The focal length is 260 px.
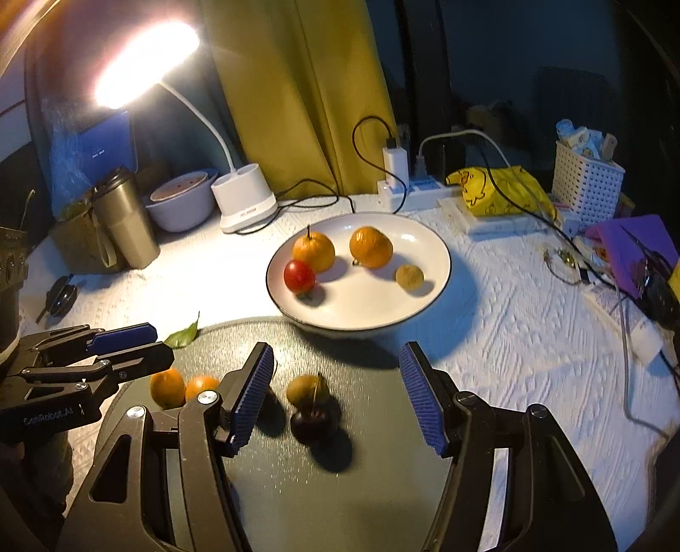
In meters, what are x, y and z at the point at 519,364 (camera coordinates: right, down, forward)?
(0.143, 0.068, 0.162)

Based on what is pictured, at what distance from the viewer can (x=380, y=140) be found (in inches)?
14.01

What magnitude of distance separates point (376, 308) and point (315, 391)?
3.87 inches

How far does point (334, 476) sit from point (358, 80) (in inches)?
16.81

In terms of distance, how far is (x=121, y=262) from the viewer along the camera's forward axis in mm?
340

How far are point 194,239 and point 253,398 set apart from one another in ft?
1.297

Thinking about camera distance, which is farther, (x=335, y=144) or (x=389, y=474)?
(x=335, y=144)

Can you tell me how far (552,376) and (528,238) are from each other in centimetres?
19.8

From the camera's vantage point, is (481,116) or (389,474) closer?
(389,474)

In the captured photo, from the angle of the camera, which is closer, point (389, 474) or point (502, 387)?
point (389, 474)

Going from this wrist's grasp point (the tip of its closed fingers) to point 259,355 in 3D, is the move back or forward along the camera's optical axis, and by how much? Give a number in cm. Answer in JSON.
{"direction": "back", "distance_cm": 2.5}

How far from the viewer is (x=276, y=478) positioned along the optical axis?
129 millimetres

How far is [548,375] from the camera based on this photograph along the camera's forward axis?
0.474 feet

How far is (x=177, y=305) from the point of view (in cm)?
27.6

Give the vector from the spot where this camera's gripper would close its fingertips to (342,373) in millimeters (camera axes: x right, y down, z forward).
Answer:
(3, 35, 58)

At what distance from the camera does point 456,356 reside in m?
0.182

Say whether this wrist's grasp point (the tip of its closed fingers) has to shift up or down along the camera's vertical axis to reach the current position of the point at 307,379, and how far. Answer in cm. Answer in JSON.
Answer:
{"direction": "down", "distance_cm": 3.0}

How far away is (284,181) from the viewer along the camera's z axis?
441 millimetres

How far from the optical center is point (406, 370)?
0.110 meters

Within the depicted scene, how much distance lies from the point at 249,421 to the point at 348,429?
9.8 cm

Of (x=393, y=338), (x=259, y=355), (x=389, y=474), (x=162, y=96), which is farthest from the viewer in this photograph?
(x=162, y=96)

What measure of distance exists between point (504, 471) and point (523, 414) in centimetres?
9.8

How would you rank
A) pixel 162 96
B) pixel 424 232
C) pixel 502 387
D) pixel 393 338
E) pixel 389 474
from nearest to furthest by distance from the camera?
pixel 389 474
pixel 502 387
pixel 393 338
pixel 424 232
pixel 162 96

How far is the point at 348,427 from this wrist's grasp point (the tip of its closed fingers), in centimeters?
6.8

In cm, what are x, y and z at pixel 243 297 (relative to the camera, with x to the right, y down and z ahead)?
(-10.2, 2.1, 27.3)

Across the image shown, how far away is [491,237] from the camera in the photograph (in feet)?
0.930

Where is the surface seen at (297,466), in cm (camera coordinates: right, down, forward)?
(-2.6, 12.1, 13.5)
